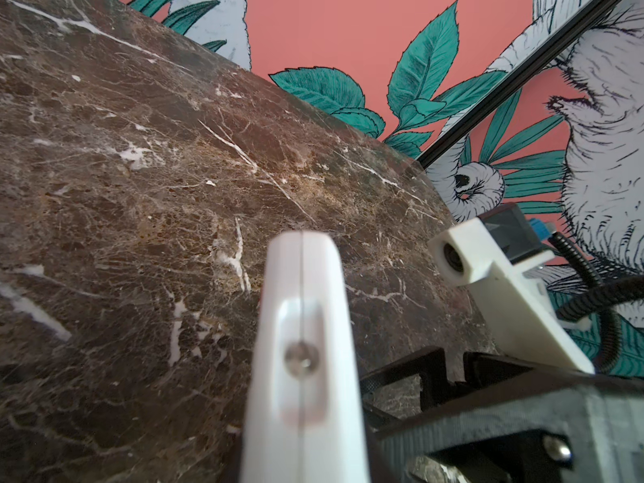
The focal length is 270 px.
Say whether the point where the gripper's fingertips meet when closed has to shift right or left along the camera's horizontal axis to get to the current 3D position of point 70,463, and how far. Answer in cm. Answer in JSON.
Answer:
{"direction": "left", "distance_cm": 10.6}

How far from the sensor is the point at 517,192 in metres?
0.693

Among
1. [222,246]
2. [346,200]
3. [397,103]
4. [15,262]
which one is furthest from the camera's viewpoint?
[397,103]

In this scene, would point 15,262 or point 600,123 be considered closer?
point 15,262

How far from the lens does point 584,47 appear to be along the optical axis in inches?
24.62

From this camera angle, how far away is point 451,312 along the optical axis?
1.419 feet

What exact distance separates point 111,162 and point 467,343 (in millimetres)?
474

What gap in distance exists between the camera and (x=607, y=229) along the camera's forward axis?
58.2 cm

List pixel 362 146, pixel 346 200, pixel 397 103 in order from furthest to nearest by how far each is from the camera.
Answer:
pixel 397 103, pixel 362 146, pixel 346 200

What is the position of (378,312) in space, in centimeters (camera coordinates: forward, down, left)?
(31.8, 7.6, -6.3)

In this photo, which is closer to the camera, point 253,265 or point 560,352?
point 560,352

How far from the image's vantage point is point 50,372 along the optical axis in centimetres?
12.6

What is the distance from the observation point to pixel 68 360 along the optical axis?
5.23 inches

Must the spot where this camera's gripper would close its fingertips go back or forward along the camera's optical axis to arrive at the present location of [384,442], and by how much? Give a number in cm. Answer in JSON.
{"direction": "back", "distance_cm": 1.8}

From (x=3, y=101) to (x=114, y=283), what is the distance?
147 mm

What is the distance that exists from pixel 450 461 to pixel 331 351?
0.510ft

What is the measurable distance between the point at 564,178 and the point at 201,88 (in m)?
0.751

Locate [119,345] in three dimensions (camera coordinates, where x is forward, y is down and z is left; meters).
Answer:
(0.149, 0.056, 0.116)

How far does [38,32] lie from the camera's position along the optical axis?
0.214 m

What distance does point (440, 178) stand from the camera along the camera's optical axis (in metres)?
0.832

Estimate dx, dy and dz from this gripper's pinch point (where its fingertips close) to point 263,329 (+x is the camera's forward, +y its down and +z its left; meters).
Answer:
(-0.027, -0.027, 0.008)

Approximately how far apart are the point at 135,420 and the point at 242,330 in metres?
0.078

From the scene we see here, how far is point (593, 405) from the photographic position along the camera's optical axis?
0.319 ft

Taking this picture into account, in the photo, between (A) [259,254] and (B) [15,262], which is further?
(A) [259,254]

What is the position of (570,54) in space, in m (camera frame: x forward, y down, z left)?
(0.639, -0.394, -0.559)

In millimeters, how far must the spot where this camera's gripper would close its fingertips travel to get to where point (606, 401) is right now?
101

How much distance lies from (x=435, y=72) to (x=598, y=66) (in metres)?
0.328
